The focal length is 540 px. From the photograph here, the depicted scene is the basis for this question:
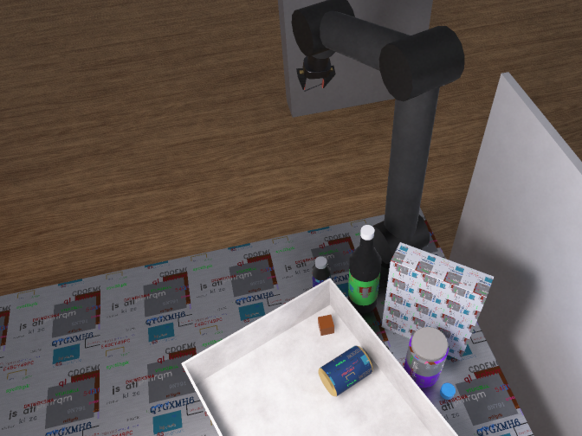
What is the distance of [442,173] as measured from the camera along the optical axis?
2.652 meters

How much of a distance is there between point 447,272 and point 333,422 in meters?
0.433

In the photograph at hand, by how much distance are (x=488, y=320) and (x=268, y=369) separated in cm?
76.5

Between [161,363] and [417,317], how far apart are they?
0.632 metres

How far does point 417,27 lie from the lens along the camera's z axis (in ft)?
8.913

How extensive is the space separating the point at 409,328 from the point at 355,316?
5.60 inches

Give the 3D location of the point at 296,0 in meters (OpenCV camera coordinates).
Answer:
(0.027, -1.003, 2.476)

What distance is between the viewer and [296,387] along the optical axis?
127.1 cm

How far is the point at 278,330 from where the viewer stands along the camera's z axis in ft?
4.401

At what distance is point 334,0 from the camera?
1.262 meters

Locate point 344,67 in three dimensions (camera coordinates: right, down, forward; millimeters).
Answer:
(281, -789, 2811)

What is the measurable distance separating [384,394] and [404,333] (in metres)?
0.161

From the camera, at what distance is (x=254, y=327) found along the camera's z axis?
1.266 meters

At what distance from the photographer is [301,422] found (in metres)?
1.217

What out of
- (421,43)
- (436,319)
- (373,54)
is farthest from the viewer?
(436,319)

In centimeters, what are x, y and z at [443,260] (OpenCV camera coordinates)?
(32.4, 9.1, 112.5)

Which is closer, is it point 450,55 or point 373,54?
point 450,55

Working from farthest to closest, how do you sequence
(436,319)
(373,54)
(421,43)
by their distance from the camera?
(436,319), (373,54), (421,43)

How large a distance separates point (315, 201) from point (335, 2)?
139.6 cm

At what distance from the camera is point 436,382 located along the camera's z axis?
125.6 centimetres

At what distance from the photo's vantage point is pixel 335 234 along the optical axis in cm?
155.9
